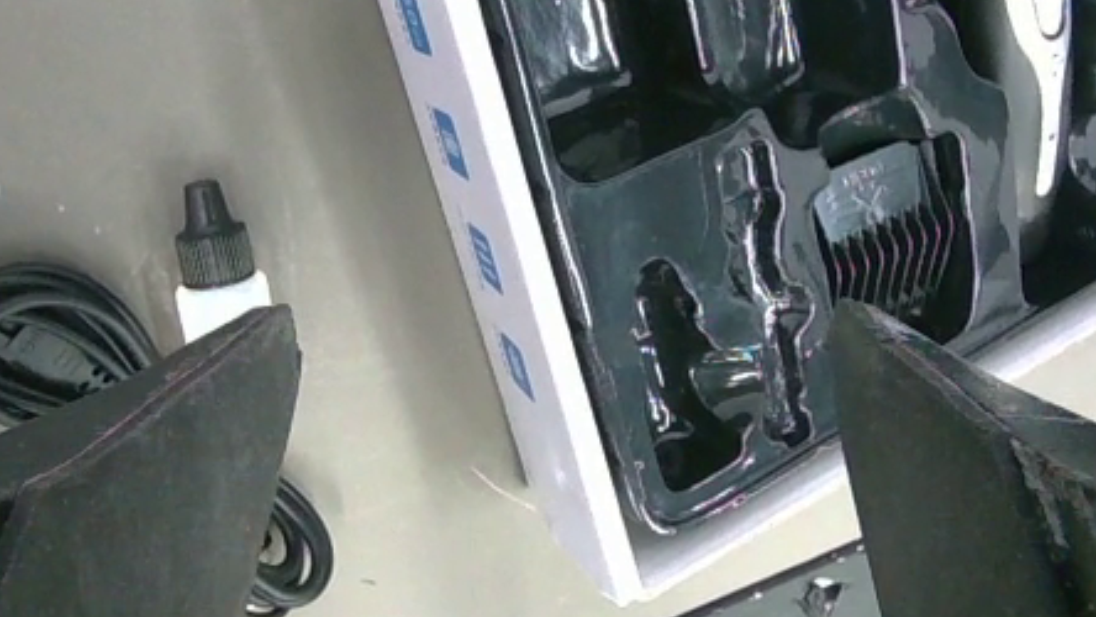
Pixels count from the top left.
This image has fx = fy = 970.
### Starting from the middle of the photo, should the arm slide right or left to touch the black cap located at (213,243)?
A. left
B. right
A

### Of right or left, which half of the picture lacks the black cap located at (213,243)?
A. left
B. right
B

